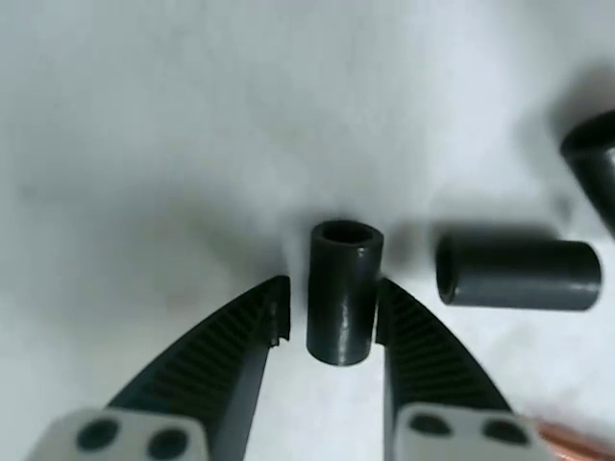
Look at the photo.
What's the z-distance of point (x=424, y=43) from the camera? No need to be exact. Somewhere near 9 cm.
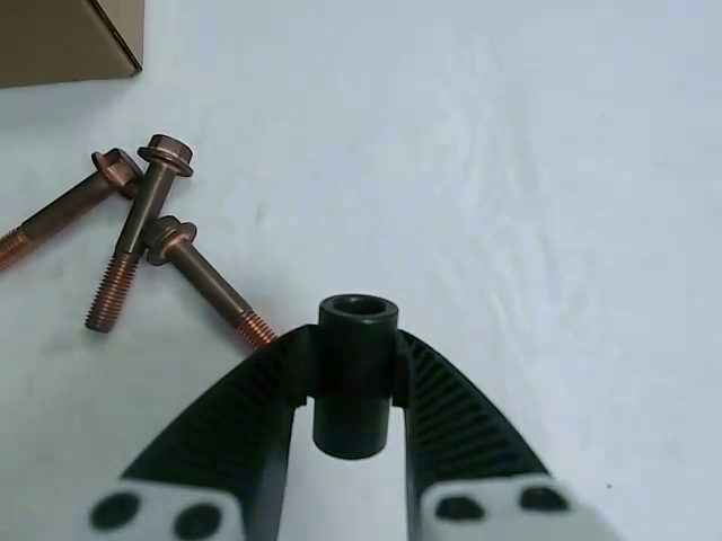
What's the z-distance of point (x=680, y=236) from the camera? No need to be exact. Somewhere near 19 cm.
